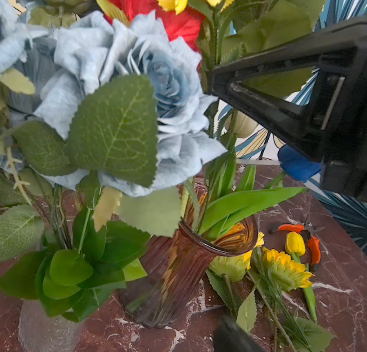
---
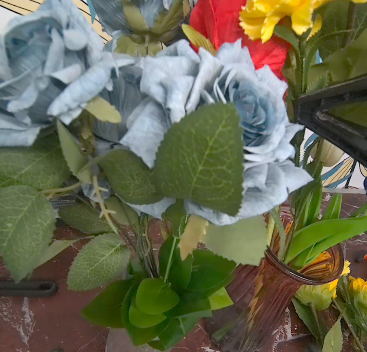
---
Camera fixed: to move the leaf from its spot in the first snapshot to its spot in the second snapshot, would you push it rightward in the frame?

yes

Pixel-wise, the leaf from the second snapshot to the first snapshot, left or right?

left

